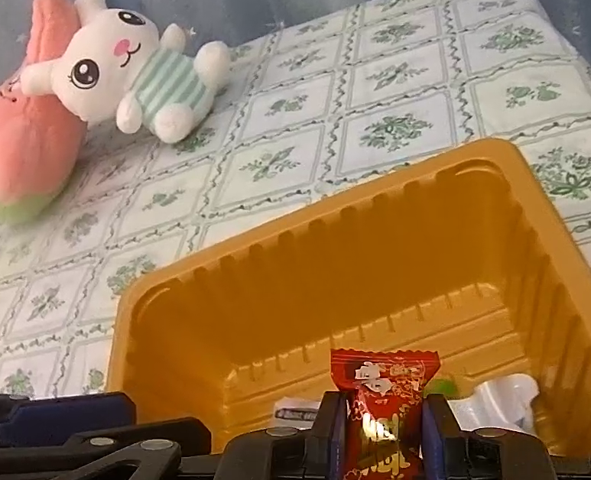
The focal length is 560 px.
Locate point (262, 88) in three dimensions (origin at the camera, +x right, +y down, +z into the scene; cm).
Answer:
(-3.5, -14.8, 54.9)

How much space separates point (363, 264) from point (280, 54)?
1.268ft

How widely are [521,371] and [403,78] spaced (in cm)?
28.9

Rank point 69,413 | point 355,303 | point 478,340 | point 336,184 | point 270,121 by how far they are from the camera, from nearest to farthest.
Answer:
point 69,413
point 478,340
point 355,303
point 336,184
point 270,121

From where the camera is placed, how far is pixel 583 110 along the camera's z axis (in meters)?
0.327

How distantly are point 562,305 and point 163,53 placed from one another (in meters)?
0.454

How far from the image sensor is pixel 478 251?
0.271 m

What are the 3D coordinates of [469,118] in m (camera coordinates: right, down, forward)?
(0.117, -0.085, 0.374)

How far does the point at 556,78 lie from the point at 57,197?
510 mm

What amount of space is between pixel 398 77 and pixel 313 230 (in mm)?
235

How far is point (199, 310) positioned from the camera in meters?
0.297

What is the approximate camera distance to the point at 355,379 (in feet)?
0.453

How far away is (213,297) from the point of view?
0.293 meters

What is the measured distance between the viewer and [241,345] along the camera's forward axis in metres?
0.305

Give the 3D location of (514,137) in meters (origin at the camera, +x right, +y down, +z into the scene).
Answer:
(0.136, -0.066, 0.338)

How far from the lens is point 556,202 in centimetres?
28.8

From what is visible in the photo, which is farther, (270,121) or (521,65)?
(270,121)

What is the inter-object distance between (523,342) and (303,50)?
0.434 meters

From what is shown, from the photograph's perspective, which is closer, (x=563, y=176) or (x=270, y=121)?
(x=563, y=176)

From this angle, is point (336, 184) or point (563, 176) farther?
point (336, 184)

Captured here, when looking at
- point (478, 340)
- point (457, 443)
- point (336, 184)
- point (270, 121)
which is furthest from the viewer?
point (270, 121)

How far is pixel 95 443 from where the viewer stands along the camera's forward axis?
5.87 inches

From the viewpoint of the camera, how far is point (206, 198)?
1.452 feet
